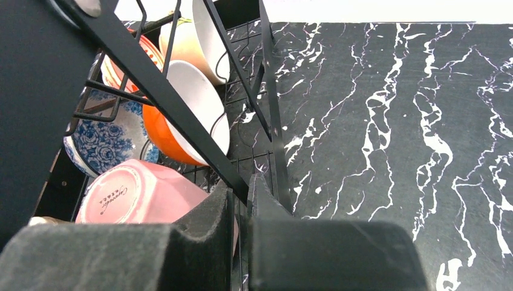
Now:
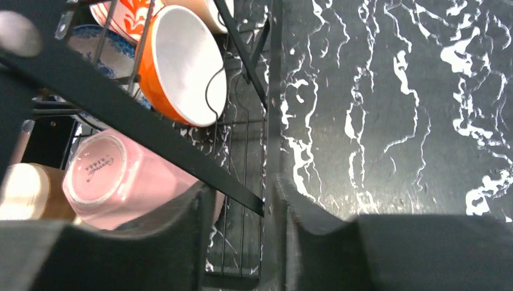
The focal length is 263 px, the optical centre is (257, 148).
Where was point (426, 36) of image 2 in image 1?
[504, 254]
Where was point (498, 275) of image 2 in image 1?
on the gripper
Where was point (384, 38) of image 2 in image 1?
[438, 226]
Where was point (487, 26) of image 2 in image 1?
out of view
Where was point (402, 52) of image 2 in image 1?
[457, 260]
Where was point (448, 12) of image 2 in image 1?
out of view
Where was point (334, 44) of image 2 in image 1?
[370, 204]
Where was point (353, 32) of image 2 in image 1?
[400, 198]
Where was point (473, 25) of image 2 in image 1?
out of view
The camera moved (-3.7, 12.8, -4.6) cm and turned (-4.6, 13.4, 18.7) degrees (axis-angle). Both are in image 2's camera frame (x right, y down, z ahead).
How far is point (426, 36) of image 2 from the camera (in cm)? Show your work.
Match in image 1: (504, 254)
Lens distortion: small
Without the rotation = (504, 254) rotated by (4.6, -13.4, -18.7) degrees = (419, 155)
Parallax in y = 155 - 36 = 119 px
Pixels from centre = 155 - 148 = 7 px
Depth = (focal length × move down - pixels from centre × move ahead) / parallax = (263 × 12.8 - 7 × (-4.6)) / 119 = (3366.4 - (-32.2)) / 119 = 3398.6 / 119 = 28.6 cm
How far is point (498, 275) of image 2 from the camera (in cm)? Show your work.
Match in image 1: it moves with the camera, so can't triangulate
Depth ≈ 3.0 cm
